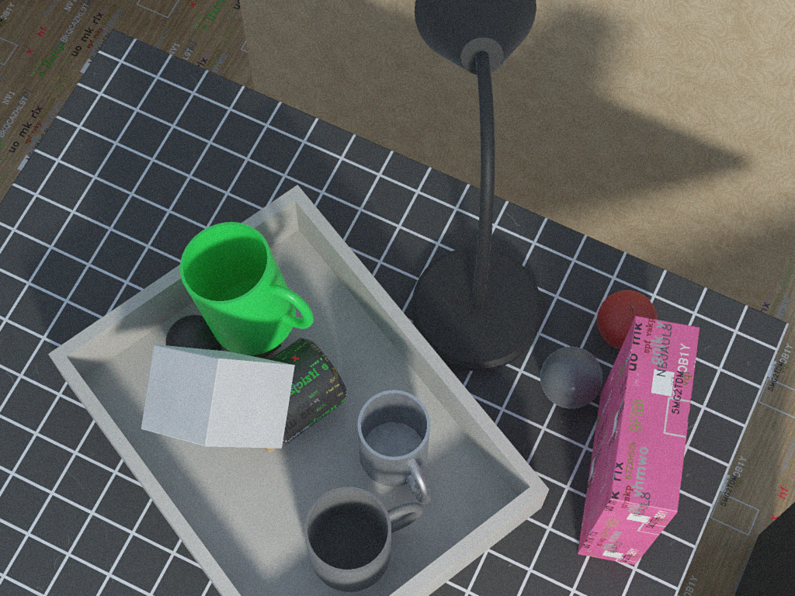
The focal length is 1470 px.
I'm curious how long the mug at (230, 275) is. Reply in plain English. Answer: The overall length of the mug at (230, 275) works out to 0.14 m.
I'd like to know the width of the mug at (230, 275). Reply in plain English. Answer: The width of the mug at (230, 275) is 0.08 m.
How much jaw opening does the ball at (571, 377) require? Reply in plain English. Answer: The estimated width of the ball at (571, 377) is 0.06 m.
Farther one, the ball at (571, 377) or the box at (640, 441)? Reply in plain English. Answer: Seen from the camera, of the ball at (571, 377) and the box at (640, 441) the further one is the ball.
